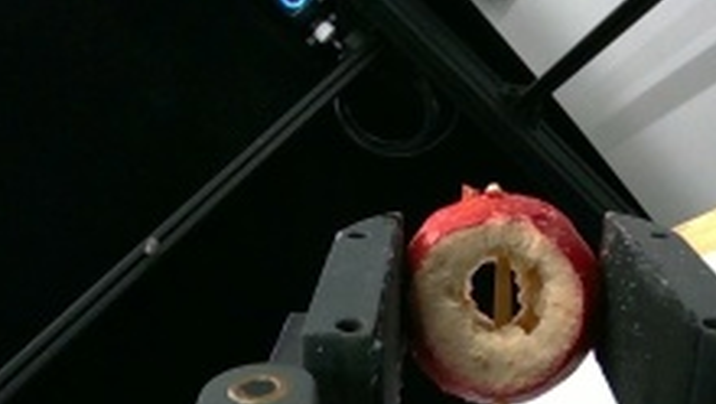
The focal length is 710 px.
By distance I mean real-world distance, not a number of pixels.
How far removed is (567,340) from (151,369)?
4.037ft

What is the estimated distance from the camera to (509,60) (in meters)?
1.690

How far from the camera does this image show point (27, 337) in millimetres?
1188

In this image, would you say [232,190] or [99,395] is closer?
[99,395]

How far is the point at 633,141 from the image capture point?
1770 mm

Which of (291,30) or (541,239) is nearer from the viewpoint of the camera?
(541,239)

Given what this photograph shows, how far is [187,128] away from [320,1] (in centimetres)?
45.0

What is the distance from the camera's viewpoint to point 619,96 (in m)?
1.724

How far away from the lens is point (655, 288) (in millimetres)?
80

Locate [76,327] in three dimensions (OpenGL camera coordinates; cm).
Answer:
(-44.5, -20.2, -118.8)

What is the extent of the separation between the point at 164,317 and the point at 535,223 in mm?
1243

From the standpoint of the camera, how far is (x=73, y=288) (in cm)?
123.7

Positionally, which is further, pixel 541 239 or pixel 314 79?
pixel 314 79

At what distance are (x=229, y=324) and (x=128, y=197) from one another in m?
0.288

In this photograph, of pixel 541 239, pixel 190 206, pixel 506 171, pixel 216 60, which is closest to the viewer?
pixel 541 239

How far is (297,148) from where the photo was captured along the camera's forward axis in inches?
58.78

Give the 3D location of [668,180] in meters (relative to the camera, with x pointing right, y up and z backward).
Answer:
(0.805, 0.056, -1.750)

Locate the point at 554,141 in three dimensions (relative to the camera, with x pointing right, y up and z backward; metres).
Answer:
(0.458, 0.140, -1.603)

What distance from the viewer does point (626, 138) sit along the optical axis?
177.3 centimetres

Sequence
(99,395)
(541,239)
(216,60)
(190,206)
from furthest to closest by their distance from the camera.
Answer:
(216,60), (190,206), (99,395), (541,239)

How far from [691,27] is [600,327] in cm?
162.3

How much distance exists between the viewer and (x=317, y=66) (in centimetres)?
157.2

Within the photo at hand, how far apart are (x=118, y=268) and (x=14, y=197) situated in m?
0.206
